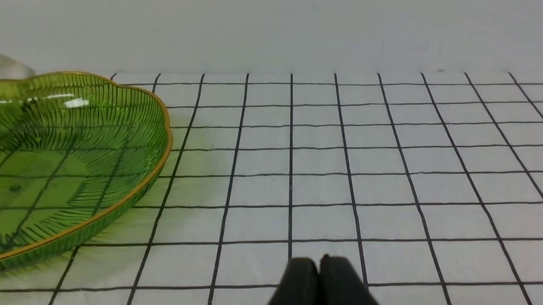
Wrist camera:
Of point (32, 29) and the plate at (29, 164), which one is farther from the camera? point (32, 29)
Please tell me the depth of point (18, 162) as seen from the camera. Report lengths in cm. roughly 45.2cm
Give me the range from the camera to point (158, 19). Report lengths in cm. roughly 56.7cm
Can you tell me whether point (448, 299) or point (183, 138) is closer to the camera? point (448, 299)
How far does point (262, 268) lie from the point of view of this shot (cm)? roughly 34.1cm
